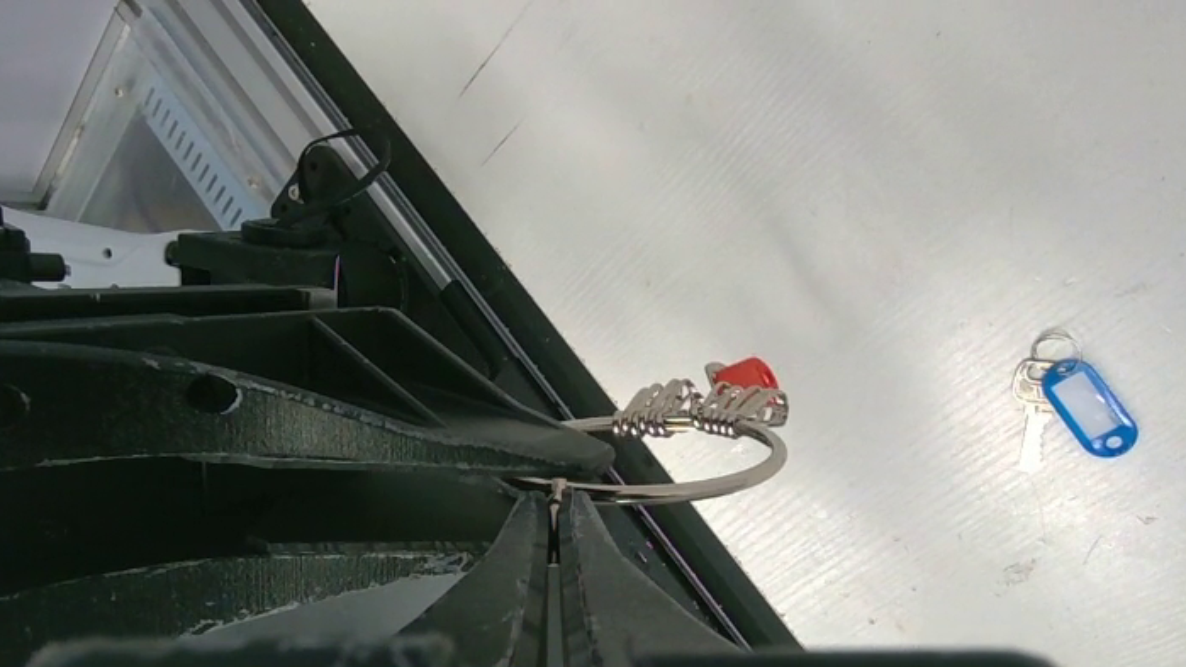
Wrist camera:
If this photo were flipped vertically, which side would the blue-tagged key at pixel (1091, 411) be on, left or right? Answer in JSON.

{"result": "right"}

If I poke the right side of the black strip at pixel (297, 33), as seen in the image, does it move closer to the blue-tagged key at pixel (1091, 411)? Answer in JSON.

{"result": "no"}

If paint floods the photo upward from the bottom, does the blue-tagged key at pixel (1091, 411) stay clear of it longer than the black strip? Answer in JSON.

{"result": "no"}

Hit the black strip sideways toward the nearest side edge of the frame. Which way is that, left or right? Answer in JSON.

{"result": "left"}

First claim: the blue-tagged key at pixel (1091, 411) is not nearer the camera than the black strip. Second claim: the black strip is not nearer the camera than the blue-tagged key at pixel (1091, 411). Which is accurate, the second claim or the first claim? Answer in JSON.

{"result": "the second claim"}

